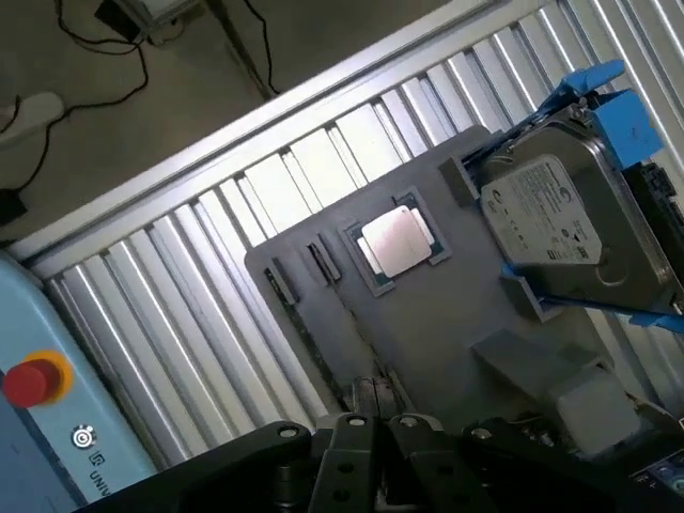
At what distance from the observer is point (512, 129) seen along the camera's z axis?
8.74 inches

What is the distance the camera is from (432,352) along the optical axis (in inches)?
12.37

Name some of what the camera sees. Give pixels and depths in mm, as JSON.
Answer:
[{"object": "silver processor", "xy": [398, 237], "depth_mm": 299}, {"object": "red stop button", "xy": [30, 381], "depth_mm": 268}]

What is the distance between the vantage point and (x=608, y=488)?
0.078 metres

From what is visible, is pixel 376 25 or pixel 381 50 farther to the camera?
pixel 376 25

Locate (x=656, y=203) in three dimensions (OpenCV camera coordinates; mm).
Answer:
(124, -23, 164)

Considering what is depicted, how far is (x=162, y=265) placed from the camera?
32.4 centimetres

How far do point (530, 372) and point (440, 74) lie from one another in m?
0.225

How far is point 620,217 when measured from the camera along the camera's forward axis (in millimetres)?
172

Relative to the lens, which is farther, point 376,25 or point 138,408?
point 376,25

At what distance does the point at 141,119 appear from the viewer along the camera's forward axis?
1.212 meters

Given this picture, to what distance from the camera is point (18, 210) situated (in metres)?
1.221

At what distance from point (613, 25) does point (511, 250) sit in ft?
0.651

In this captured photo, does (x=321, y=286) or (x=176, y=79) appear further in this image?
(x=176, y=79)

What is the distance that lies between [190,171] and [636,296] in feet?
0.984

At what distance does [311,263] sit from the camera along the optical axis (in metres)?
0.293

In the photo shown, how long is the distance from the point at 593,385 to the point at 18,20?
5.443 ft

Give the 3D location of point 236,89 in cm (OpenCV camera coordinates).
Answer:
(-30.0, -49.4, 120.2)
